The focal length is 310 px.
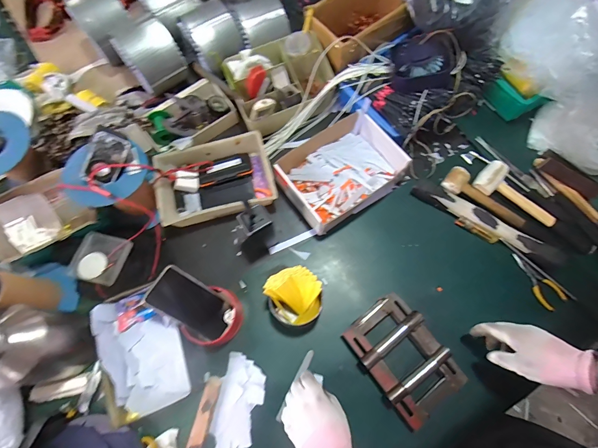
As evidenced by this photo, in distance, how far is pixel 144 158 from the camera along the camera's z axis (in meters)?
0.621

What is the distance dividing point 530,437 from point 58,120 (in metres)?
1.154

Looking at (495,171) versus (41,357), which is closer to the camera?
(41,357)

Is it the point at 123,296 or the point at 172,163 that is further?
the point at 172,163

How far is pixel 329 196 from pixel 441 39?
1.312 ft

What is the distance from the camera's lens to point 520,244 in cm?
65.1

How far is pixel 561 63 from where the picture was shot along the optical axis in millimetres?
661

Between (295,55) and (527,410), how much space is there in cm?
154.2

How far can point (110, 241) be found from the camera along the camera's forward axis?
0.656m

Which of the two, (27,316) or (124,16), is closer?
(27,316)

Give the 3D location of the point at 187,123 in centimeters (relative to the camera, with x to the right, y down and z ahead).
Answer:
(-27.5, -24.8, 77.2)

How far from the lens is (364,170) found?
0.716 meters

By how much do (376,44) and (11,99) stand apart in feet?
2.926

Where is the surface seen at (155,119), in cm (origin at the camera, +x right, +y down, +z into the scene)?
(-34.2, -24.9, 75.1)

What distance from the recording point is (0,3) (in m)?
0.956

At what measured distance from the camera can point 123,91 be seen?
2.681 feet

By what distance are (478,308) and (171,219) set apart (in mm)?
661

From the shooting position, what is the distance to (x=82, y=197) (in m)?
0.576

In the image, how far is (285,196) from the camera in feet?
2.361

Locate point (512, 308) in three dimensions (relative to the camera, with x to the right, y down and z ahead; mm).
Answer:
(430, 170, 632)

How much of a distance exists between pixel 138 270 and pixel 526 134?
95.2cm

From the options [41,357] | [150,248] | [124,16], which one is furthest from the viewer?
[124,16]

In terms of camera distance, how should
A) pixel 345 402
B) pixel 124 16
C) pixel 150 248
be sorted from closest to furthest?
1. pixel 345 402
2. pixel 150 248
3. pixel 124 16
